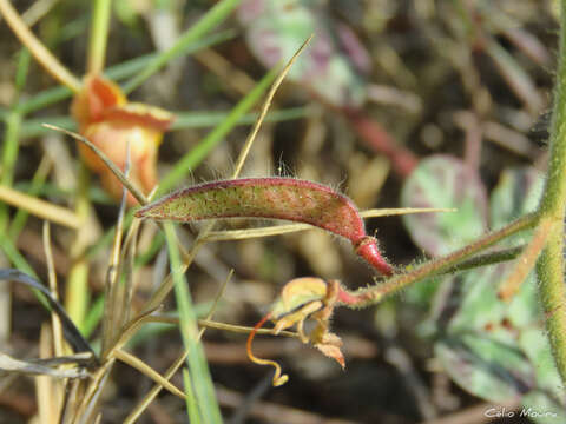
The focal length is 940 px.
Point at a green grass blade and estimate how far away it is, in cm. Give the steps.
Position in the image: (215, 134)
Endpoints: (158, 193), (277, 68)
Apparent size = √((277 − 158)² + (193 − 68)²) = 173 px
True size ≈ 2.8 cm
Distance from the camera = focal length × true size ÷ apparent size = 940 × 2.8 ÷ 173 = 15.2 cm
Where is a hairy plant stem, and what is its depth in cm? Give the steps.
Position in the image: (430, 266)
Endpoints: (343, 304), (537, 217)
Apparent size = √((537 − 343)² + (304 − 217)²) = 213 px
True size ≈ 2.5 cm
Distance from the camera = focal length × true size ÷ apparent size = 940 × 2.5 ÷ 213 = 11.0 cm
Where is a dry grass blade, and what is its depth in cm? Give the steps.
Position in the image: (236, 172)
Endpoints: (149, 309), (311, 35)
Apparent size = √((311 − 149)² + (309 − 35)²) = 318 px
True size ≈ 4.1 cm
Distance from the camera = focal length × true size ÷ apparent size = 940 × 4.1 ÷ 318 = 12.1 cm
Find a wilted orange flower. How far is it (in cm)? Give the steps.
Position in the image: (119, 132)
Endpoints: (87, 75), (150, 190)
Apparent size = √((150 − 87)² + (190 − 75)²) = 131 px
True size ≈ 2.1 cm
Distance from the camera = focal length × true size ÷ apparent size = 940 × 2.1 ÷ 131 = 15.1 cm
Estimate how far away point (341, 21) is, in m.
0.205
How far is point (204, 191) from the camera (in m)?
0.109
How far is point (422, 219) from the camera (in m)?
0.172
